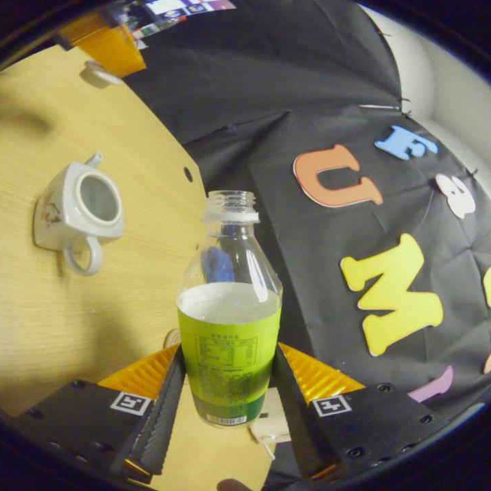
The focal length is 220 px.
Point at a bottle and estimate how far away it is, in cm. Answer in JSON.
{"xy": [230, 292], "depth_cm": 10.6}
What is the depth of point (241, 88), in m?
0.697
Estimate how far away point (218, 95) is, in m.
0.708
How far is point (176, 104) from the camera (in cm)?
69.1
